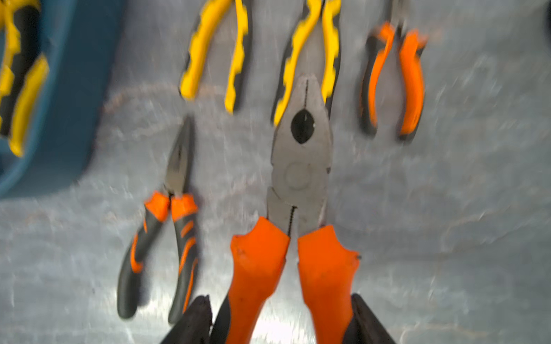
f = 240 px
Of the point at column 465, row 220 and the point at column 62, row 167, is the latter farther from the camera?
no
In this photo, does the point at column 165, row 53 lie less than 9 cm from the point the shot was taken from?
no
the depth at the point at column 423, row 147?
22.8 cm
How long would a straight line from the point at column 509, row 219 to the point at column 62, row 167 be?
38.9 cm
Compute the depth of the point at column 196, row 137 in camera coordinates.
21.7 cm
